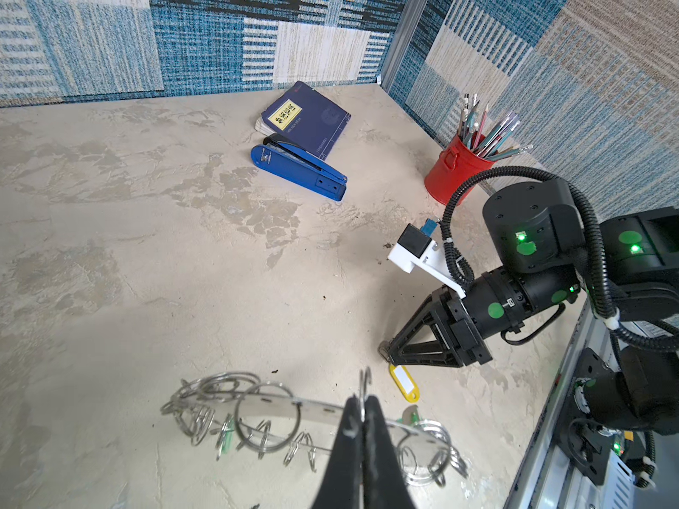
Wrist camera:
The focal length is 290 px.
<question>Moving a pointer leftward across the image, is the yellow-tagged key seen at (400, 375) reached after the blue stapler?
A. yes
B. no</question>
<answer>B</answer>
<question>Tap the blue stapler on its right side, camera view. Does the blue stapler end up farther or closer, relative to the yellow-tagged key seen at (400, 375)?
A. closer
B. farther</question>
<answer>B</answer>
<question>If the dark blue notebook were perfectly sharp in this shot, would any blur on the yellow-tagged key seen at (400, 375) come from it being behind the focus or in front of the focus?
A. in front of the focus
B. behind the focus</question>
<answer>A</answer>
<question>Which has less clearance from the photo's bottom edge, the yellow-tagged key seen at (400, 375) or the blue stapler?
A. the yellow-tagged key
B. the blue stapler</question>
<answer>A</answer>
